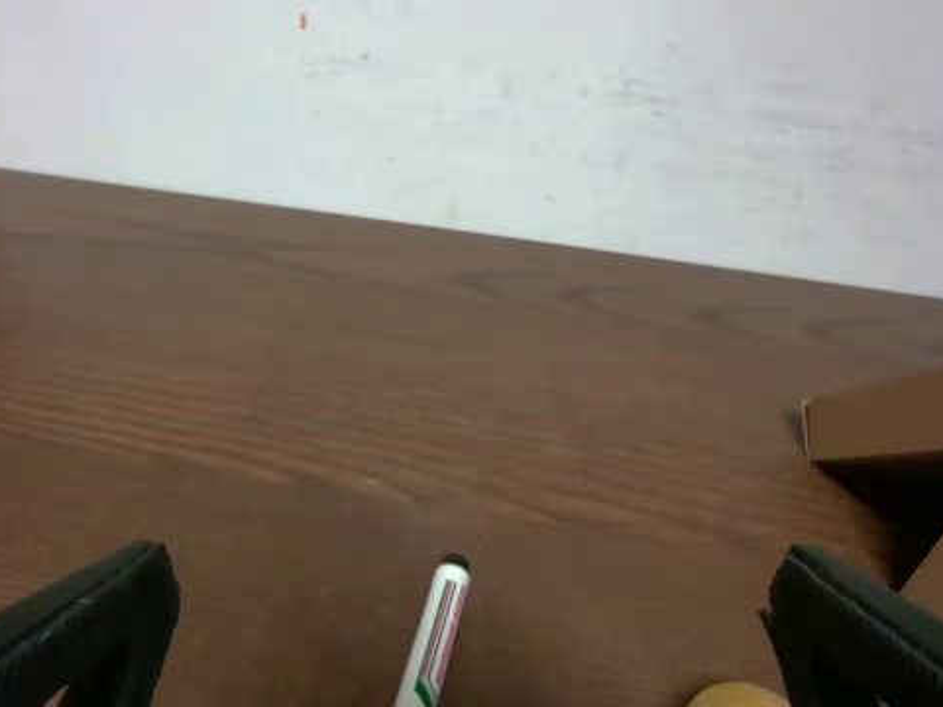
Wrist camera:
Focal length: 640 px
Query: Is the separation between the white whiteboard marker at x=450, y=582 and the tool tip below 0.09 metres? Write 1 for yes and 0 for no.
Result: 0
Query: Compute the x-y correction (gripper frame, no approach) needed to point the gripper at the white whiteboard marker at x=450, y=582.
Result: left: 0.006 metres, down: 0.133 metres
